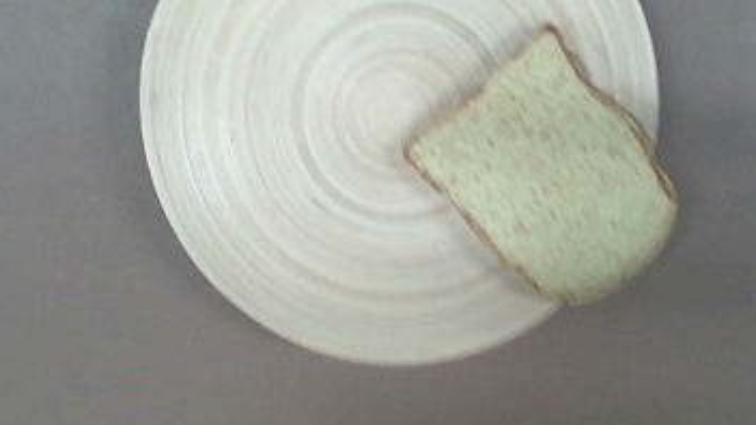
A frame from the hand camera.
<question>Determine if the bread sits right or left of the plate seen at column 311, row 119 in the picture.</question>
<answer>right</answer>
<question>Considering the gripper fingers open to 31 cm, is the bread narrow enough to fit between them?</question>
<answer>yes</answer>
